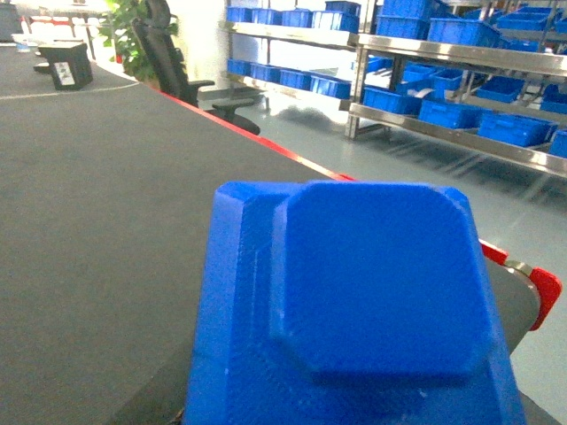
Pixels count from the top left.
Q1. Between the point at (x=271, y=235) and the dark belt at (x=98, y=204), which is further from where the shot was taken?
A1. The dark belt at (x=98, y=204) is farther.

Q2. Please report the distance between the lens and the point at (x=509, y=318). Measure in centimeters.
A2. Estimated at 42 cm.

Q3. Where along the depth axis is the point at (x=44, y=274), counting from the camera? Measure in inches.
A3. The camera is 16 in from the point at (x=44, y=274).

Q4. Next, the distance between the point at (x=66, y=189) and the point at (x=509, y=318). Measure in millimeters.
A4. Just about 680 mm.

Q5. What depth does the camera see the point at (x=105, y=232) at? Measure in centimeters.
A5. Close to 49 cm.

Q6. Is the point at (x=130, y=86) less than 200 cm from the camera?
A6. Yes

